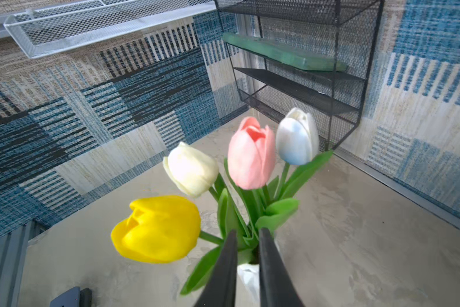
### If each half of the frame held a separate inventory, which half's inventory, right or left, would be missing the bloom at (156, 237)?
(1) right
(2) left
(1) right

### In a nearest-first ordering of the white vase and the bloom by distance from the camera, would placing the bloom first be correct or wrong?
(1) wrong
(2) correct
(2) correct

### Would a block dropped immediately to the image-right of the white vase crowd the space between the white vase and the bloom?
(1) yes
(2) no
(2) no

